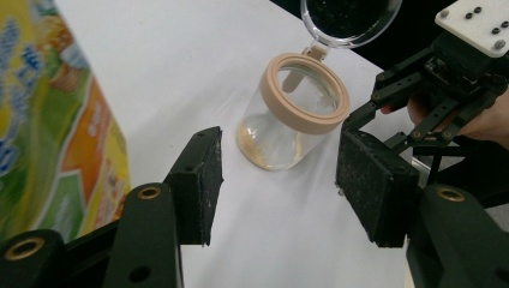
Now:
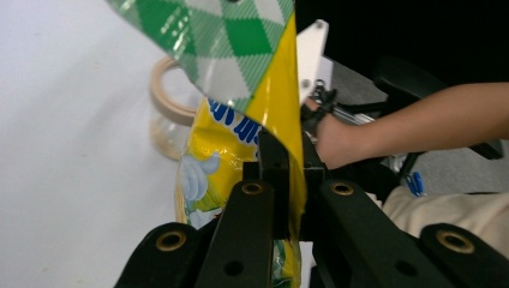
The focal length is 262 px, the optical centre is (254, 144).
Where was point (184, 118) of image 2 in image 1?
[299, 120]
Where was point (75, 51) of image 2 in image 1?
[172, 42]
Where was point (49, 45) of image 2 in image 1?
[151, 33]
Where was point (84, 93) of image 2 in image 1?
[177, 83]
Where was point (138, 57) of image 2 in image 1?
[229, 57]
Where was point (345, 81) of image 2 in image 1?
hidden
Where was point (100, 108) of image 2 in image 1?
[190, 101]
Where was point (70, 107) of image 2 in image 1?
[163, 95]
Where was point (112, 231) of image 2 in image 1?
hidden
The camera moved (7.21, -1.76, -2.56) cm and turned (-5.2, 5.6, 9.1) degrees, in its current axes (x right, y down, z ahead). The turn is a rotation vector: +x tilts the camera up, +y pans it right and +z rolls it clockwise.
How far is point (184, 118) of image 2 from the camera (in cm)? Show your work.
Match in image 1: (299, 120)
Lens distortion: small
Without the rotation = (299, 120) rotated by (5.2, -5.6, -9.1) degrees = (267, 91)
Shift in x = 267 − 184 = 83 px
Pixels from centre = 267 − 254 = 13 px
Depth = (focal length × move right − pixels from centre × move ahead) / shift = (262 × 7.21 − 13 × (-2.56)) / 83 = (1889.02 − (-33.28)) / 83 = 1922.3 / 83 = 23.2 cm
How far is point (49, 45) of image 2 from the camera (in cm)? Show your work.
Match in image 1: (151, 33)
Lens distortion: small
Without the rotation = (151, 33) rotated by (5.2, -5.6, -9.1) degrees = (95, 19)
Shift in x = 95 − 49 = 46 px
Pixels from centre = 95 − 254 = -159 px
Depth = (focal length × move right − pixels from centre × move ahead) / shift = (262 × 7.21 − (-159) × (-2.56)) / 46 = (1889.02 − 407.04) / 46 = 1481.98 / 46 = 32.2 cm
